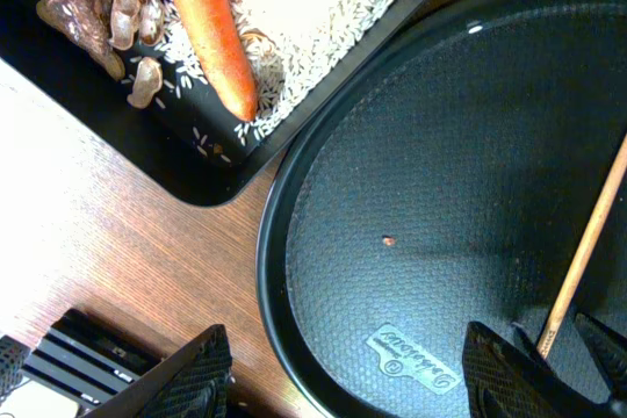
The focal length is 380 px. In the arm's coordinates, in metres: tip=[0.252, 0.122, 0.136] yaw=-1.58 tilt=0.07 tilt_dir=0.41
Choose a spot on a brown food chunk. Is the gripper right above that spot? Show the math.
Brown food chunk: pixel (71, 16)
Spot straight below the gripper: (355, 173)
Offset right in the picture ≈ -0.144 m
Offset up in the picture ≈ 0.085 m
Picture right, in the arm's axes = (cos(yaw), sin(yaw)) = (cos(-1.58), sin(-1.58)) = (-0.009, -1.000)
Picture up, in the arm's axes = (-sin(yaw), cos(yaw)) = (1.000, -0.009)
Move = offset right × picture right + offset up × picture up = -0.144 × (-0.009, -1.000) + 0.085 × (1.000, -0.009) = (0.086, 0.143) m
Goal = tip + move = (0.252, 0.122) + (0.086, 0.143) = (0.338, 0.265) m
Distance to move = √(0.086² + 0.143²) = 0.167 m
Lined up (within 0.02 m)? 0.167 ≥ 0.02, so no
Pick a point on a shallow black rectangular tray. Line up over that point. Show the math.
Shallow black rectangular tray: pixel (151, 135)
Spot straight below the gripper: (355, 173)
Offset right in the picture ≈ -0.114 m
Offset up in the picture ≈ 0.025 m
Picture right, in the arm's axes = (cos(yaw), sin(yaw)) = (cos(-1.58), sin(-1.58)) = (-0.009, -1.000)
Picture up, in the arm's axes = (-sin(yaw), cos(yaw)) = (1.000, -0.009)
Move = offset right × picture right + offset up × picture up = -0.114 × (-0.009, -1.000) + 0.025 × (1.000, -0.009) = (0.026, 0.114) m
Goal = tip + move = (0.252, 0.122) + (0.026, 0.114) = (0.278, 0.236) m
Distance to move = √(0.026² + 0.114²) = 0.117 m
Already lined up (within 0.02 m)? 0.117 ≥ 0.02, so no
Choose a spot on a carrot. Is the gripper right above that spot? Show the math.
Carrot: pixel (207, 19)
Spot straight below the gripper: (355, 173)
Offset right in the picture ≈ -0.071 m
Offset up in the picture ≈ 0.083 m
Picture right, in the arm's axes = (cos(yaw), sin(yaw)) = (cos(-1.58), sin(-1.58)) = (-0.009, -1.000)
Picture up, in the arm's axes = (-sin(yaw), cos(yaw)) = (1.000, -0.009)
Move = offset right × picture right + offset up × picture up = -0.071 × (-0.009, -1.000) + 0.083 × (1.000, -0.009) = (0.084, 0.070) m
Goal = tip + move = (0.252, 0.122) + (0.084, 0.070) = (0.336, 0.192) m
Distance to move = √(0.084² + 0.070²) = 0.109 m
Lined up (within 0.02 m)? 0.109 ≥ 0.02, so no
